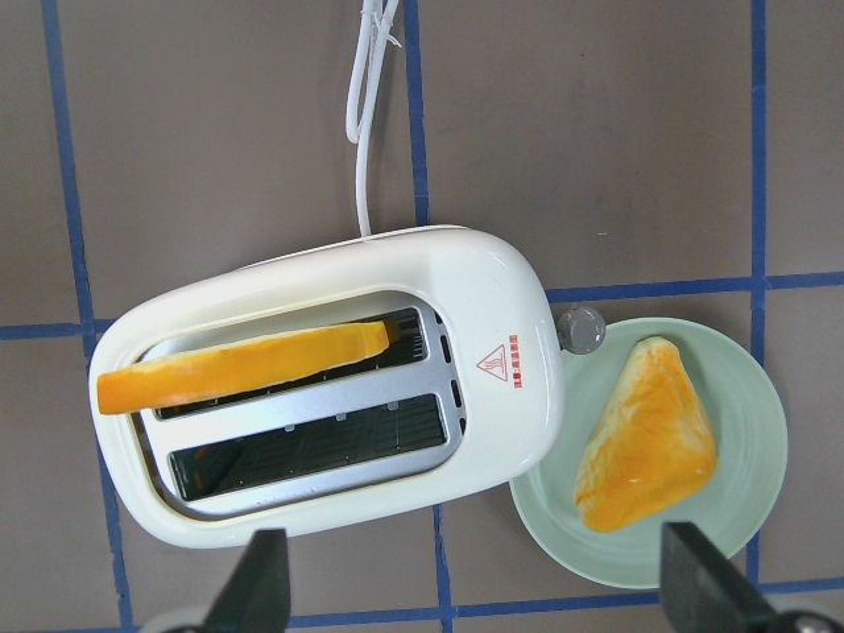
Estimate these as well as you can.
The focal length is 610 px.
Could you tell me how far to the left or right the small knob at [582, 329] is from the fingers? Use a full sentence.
The horizontal offset in the image from the tool tip to the small knob at [582, 329] is 2.6 inches right.

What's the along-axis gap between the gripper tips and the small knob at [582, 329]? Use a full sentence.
Along the gripper's pointing direction, the small knob at [582, 329] lies ahead of the fingertips by 5.8 inches.

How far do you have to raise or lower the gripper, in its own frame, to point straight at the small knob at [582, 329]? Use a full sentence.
The up/down offset of the small knob at [582, 329] from the tool axis, in the end effector's frame, is 1.4 inches up.

